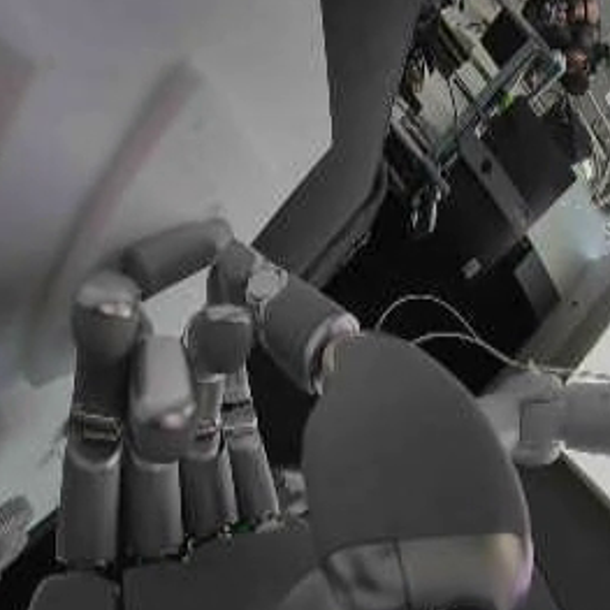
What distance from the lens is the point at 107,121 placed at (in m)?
0.066

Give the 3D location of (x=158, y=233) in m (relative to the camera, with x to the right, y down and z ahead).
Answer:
(-0.058, -0.024, 0.115)

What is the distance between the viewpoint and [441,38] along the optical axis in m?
0.941

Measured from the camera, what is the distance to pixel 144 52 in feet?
0.205

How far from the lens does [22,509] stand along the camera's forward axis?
0.453ft

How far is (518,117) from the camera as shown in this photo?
35.83 inches

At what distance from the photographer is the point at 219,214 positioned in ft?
0.506

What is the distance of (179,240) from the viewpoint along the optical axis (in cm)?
11.9

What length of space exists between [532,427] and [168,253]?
0.509 m

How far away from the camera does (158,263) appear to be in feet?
0.360

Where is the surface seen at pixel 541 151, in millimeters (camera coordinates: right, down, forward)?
(814, -439, 868)

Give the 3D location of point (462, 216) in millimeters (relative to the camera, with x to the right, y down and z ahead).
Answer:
(605, -280, 1108)

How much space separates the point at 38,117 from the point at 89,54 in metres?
0.015

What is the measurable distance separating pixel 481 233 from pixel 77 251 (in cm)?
125.0

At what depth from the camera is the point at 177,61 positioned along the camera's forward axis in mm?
73
